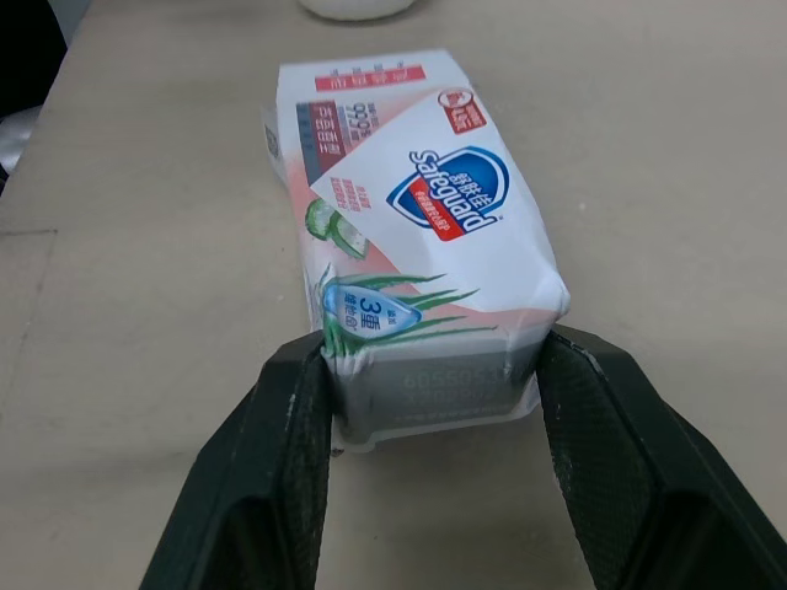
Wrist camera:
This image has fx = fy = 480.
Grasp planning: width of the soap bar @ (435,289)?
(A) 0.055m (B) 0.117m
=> (A) 0.055m
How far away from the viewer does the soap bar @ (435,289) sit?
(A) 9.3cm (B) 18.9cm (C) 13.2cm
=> (A) 9.3cm
